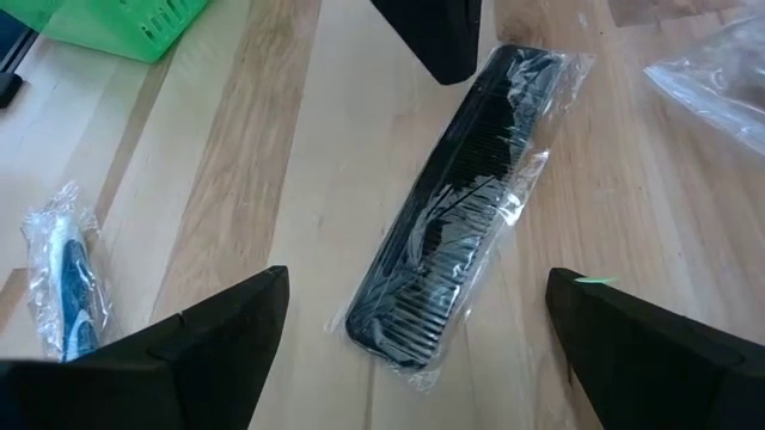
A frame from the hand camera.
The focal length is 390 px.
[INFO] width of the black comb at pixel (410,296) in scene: 3.2 cm.
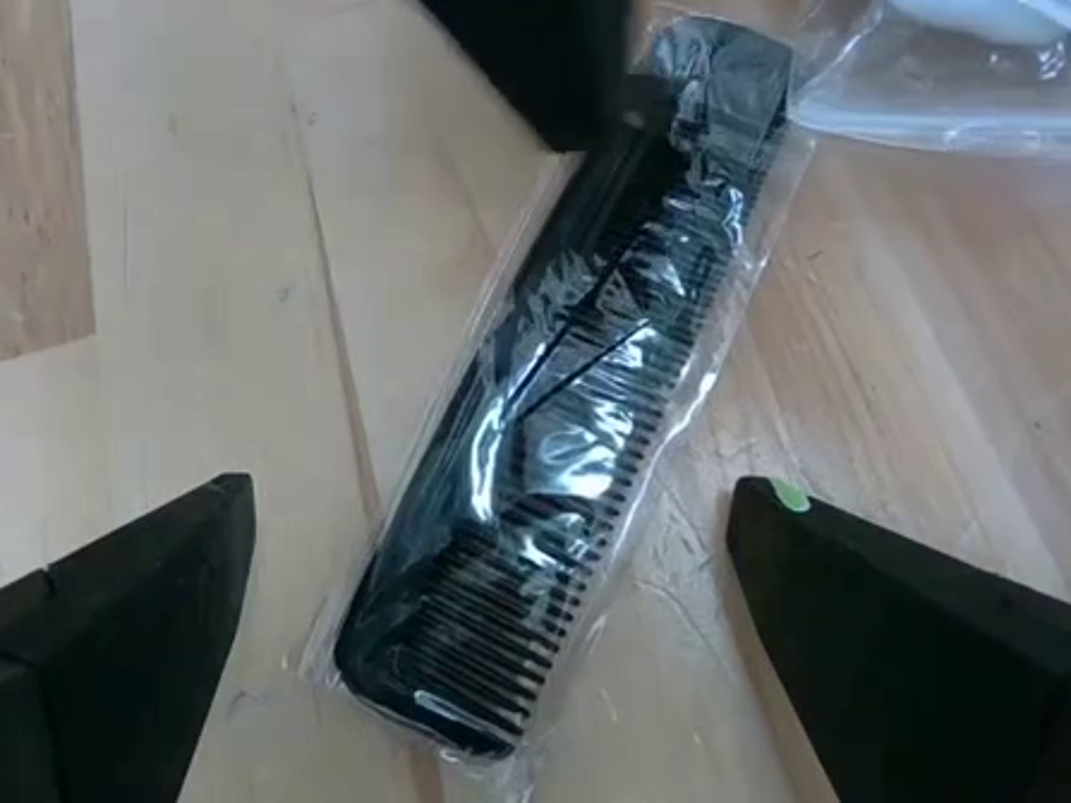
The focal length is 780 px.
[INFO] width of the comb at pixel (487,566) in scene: 3.0 cm.
